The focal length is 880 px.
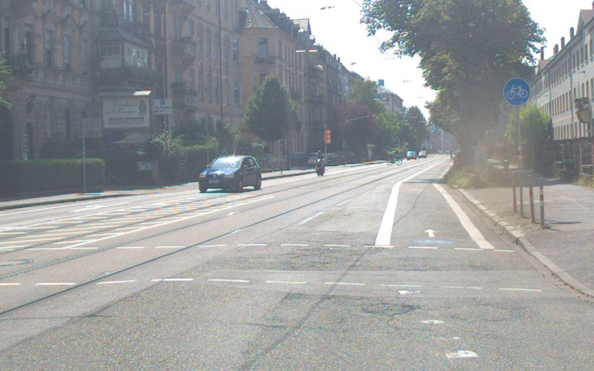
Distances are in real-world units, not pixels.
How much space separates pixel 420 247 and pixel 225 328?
6821mm

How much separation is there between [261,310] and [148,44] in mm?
55615

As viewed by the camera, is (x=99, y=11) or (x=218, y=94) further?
(x=218, y=94)

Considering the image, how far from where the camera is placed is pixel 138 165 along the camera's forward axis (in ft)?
152

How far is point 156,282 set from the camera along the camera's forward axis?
10882 millimetres

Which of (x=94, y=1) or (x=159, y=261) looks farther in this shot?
(x=94, y=1)

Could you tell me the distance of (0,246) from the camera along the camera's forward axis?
55.9ft

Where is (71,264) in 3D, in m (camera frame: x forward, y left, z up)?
(13.59, 3.33, -1.10)

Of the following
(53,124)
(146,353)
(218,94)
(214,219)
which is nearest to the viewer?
(146,353)

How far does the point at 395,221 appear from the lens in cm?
1901

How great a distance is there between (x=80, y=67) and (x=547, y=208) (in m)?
37.5

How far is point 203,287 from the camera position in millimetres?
10471

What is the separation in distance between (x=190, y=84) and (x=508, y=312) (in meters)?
65.8

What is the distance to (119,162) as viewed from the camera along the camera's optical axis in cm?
4651

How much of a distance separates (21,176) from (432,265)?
2517 centimetres

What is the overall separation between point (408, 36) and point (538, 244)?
39803mm

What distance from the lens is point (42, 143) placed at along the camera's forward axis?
47253 mm

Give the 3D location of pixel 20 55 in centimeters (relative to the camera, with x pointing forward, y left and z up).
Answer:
(4299, 1300, 593)

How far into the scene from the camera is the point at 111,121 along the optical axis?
1846 inches

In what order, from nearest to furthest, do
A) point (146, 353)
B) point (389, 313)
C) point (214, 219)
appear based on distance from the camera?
point (146, 353) → point (389, 313) → point (214, 219)

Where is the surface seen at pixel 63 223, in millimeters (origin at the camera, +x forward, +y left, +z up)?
(21952, 5578, -853)

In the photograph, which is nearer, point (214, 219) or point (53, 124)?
point (214, 219)

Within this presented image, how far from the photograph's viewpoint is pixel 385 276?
1094cm
